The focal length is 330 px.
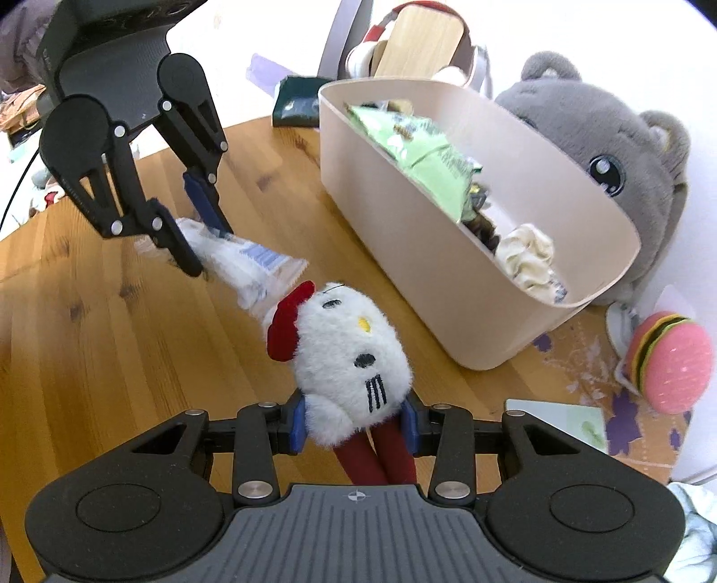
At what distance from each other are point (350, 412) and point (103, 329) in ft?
0.894

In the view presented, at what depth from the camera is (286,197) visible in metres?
0.355

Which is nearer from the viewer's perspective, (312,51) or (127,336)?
(127,336)

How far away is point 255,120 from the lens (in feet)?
1.489

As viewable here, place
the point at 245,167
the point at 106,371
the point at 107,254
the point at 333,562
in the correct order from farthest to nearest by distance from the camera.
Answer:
the point at 245,167 → the point at 107,254 → the point at 106,371 → the point at 333,562

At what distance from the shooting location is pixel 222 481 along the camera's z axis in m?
0.204

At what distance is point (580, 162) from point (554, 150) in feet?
0.104

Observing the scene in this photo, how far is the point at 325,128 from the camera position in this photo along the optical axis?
0.287 m

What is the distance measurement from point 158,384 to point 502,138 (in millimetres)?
429

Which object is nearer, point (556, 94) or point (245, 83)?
point (556, 94)

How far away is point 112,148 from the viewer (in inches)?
5.03

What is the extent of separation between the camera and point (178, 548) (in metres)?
0.038

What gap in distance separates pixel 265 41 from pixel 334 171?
2.110 feet

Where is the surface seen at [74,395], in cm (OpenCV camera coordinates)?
(-24.8, 7.3, 21.4)

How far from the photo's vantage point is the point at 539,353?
285 millimetres

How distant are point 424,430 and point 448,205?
173 mm

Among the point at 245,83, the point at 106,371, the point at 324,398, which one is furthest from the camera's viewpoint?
the point at 245,83

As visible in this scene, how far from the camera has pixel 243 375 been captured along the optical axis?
0.245 metres

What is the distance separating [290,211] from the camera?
0.344 meters

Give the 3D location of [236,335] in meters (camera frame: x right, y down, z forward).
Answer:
(-0.096, 0.018, 0.262)

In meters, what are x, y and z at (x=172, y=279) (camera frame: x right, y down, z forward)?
(-0.172, -0.032, 0.286)

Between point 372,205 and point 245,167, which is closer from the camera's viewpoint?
point 372,205

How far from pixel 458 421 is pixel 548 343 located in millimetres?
263
